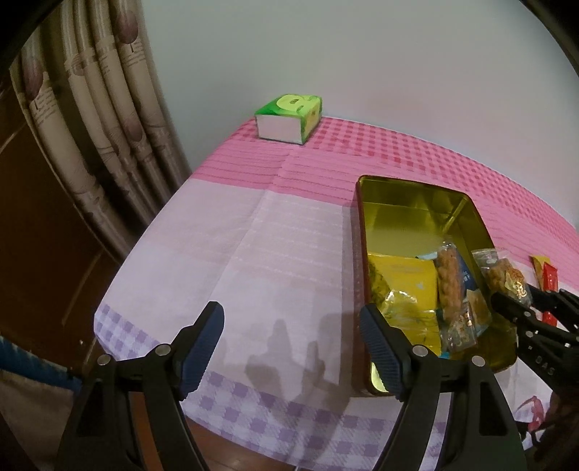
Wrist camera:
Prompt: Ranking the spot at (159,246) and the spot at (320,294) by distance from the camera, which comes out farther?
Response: The spot at (159,246).

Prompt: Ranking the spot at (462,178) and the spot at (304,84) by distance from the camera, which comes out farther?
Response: The spot at (304,84).

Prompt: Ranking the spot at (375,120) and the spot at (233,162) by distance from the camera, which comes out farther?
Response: The spot at (375,120).

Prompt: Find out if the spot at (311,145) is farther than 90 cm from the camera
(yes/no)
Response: No.

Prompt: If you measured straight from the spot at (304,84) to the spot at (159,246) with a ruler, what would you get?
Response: Around 46.0 cm.

